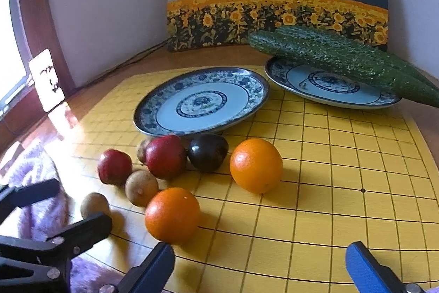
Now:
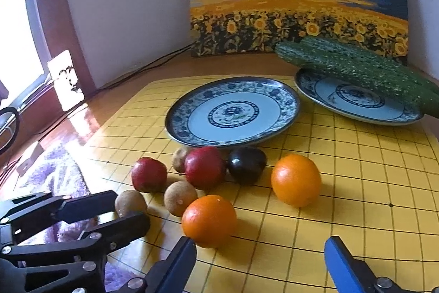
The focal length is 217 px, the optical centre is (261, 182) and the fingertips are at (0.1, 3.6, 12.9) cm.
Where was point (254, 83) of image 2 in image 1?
[224, 73]
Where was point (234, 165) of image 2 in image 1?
[194, 152]
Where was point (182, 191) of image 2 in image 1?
[142, 180]
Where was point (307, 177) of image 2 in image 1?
[265, 161]
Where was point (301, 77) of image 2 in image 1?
[272, 65]
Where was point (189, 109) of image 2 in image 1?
[158, 101]
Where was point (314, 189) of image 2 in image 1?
[274, 173]
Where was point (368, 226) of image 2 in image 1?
[337, 213]
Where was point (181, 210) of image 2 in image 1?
[142, 200]
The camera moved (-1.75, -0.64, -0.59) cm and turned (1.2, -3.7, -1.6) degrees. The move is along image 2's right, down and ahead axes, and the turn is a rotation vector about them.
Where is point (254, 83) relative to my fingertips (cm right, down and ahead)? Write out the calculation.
In image 1: (224, 73)
Lens distortion: too large to triangulate
Estimated depth: about 26.2 cm
Right of the camera: about -1.0 cm
Down from the camera: about -13.0 cm
From the fingertips = (right, down, depth) - fingertips = (-1.0, -13.0, 26.2) - (0.1, 3.6, 12.9) = (-1.1, -16.6, 13.3) cm
Would closing now pinch that exact spot? no
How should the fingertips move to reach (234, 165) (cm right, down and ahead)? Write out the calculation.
In image 1: (194, 152)
Lens distortion: too large to triangulate
Estimated depth: about 15.2 cm
Right of the camera = (x - centre x) * depth / focal length = (234 - 261) * 15.2 / 217 = -1.9 cm
Down from the camera = (y - centre y) * depth / focal length = (165 - 182) * 15.2 / 217 = -1.2 cm
From the fingertips = (right, down, depth) - fingertips = (-1.9, -1.2, 15.2) - (0.1, 3.6, 12.9) = (-2.0, -4.8, 2.3) cm
Would closing now pinch that exact spot? no
